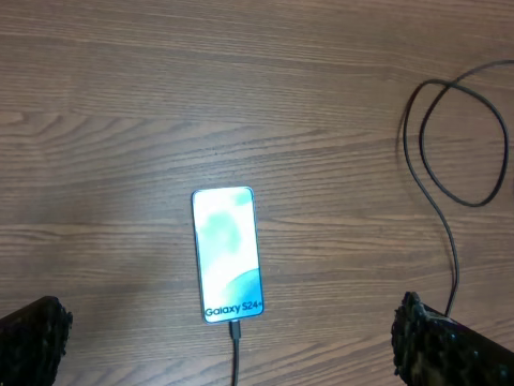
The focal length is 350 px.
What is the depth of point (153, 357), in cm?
39.7
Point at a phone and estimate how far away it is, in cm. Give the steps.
Position in the image: (224, 208)
Opposite edges: (221, 188), (233, 318)
Apparent size = sqrt((233 - 221)^2 + (318 - 188)^2) = 131 px
True size: about 15.7 cm
Distance from the camera = focal length * true size / apparent size = 350 * 15.7 / 131 = 41.9 cm
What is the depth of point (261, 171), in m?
0.45
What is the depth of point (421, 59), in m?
0.53
